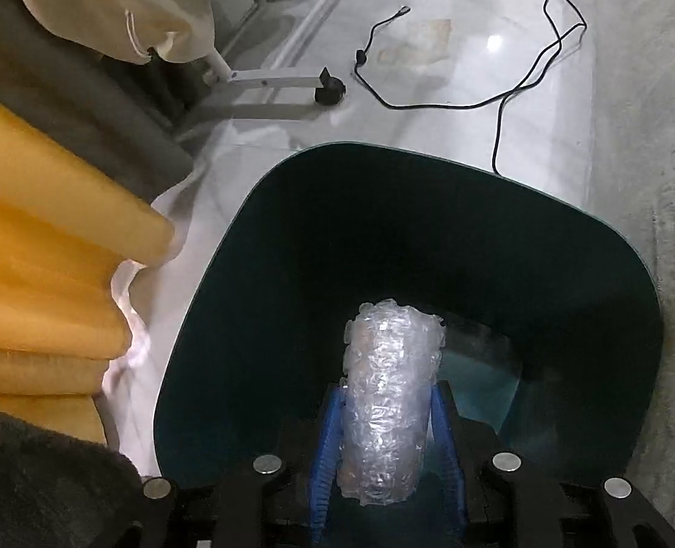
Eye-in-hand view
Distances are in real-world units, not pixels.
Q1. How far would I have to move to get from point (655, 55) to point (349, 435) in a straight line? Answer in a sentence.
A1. Point (655, 55) and point (349, 435) sit about 27.9 cm from each other.

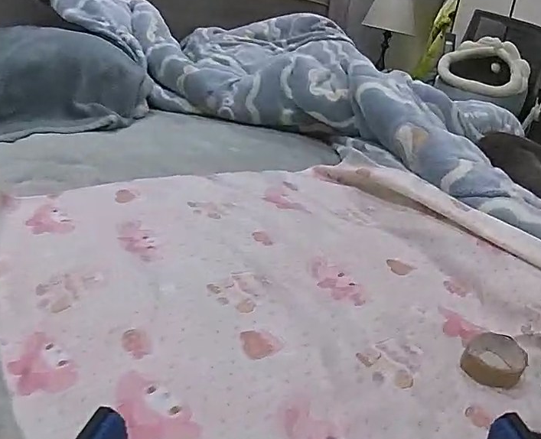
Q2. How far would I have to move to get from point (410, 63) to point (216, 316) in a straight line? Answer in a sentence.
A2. Point (410, 63) and point (216, 316) sit about 257.4 cm from each other.

